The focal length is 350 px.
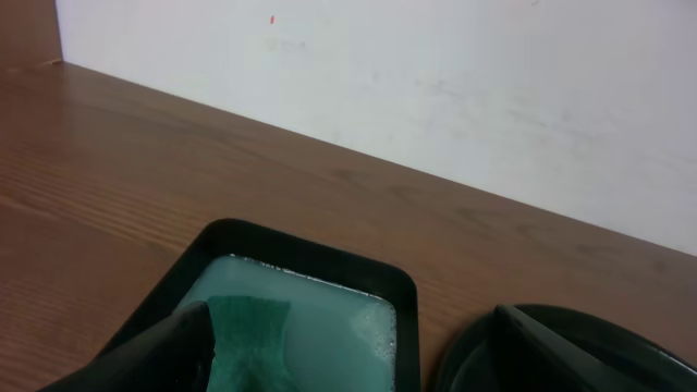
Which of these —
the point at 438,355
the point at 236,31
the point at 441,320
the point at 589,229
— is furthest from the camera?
the point at 589,229

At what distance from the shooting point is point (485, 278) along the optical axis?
1.347ft

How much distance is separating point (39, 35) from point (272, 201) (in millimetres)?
498

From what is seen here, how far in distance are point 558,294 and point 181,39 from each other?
2.147 ft

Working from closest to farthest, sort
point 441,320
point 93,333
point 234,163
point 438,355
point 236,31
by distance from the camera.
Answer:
point 93,333
point 438,355
point 441,320
point 234,163
point 236,31

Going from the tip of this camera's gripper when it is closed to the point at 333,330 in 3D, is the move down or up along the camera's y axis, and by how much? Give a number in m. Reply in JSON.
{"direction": "down", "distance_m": 0.076}

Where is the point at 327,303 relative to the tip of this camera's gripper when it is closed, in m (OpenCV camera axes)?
(-0.022, 0.060, 0.216)

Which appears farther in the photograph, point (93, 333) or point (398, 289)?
point (398, 289)

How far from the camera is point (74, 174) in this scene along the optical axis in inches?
14.44

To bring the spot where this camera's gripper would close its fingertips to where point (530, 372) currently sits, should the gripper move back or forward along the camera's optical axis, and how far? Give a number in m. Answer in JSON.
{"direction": "back", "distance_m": 0.019}

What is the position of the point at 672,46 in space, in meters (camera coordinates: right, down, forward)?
(0.452, -0.213, 0.497)

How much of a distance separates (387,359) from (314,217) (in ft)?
0.629

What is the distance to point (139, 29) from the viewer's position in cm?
56.0

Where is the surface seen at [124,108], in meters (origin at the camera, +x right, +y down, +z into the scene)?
(-0.340, -0.131, 0.522)

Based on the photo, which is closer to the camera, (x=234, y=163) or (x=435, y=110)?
(x=234, y=163)

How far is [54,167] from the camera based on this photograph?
1.209 ft

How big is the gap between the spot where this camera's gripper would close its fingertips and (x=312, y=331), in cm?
20.2

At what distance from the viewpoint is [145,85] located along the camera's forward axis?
1.992 ft

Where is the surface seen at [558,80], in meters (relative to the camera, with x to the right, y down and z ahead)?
(0.311, -0.177, 0.533)

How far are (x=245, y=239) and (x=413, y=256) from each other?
0.190 m

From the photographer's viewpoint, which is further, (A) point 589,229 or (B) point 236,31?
(A) point 589,229

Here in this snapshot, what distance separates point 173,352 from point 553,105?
61.8 cm

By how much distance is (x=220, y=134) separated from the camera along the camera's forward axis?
21.07 inches

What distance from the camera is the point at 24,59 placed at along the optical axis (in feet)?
1.793

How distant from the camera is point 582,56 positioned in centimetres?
51.2

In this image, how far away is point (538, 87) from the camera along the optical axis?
1.774 feet

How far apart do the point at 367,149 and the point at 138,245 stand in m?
0.399
